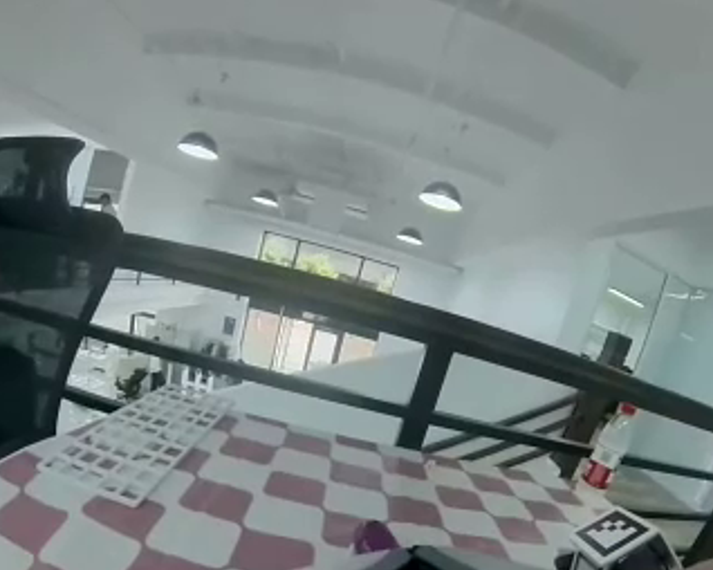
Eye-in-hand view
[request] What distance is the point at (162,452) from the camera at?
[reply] 1.4 feet.
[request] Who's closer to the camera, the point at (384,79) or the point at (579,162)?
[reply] The point at (579,162).
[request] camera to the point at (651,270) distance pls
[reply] 11.1 feet.
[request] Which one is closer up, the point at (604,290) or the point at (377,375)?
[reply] The point at (377,375).
